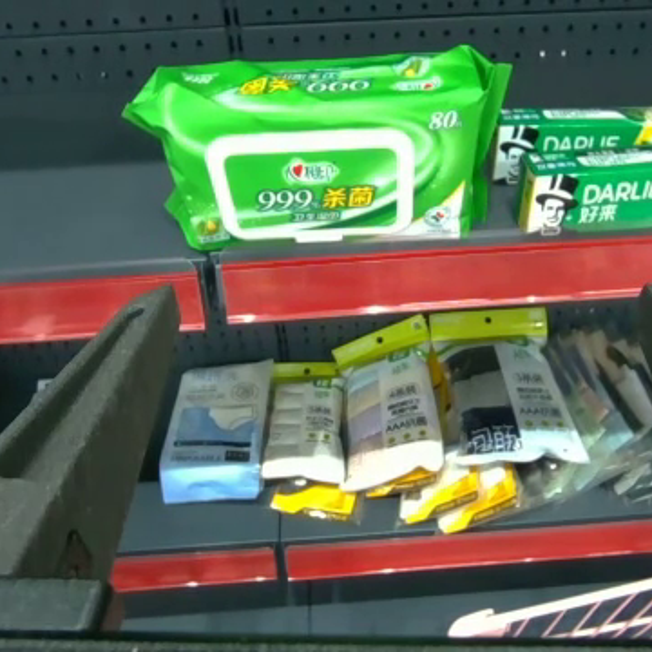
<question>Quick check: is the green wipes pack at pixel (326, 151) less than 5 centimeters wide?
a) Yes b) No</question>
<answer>b</answer>
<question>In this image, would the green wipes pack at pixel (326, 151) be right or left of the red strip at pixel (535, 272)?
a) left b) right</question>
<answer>a</answer>
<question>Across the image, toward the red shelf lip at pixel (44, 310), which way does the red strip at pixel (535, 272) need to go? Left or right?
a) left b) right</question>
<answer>a</answer>
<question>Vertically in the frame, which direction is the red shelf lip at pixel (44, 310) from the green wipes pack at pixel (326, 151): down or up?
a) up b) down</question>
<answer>b</answer>
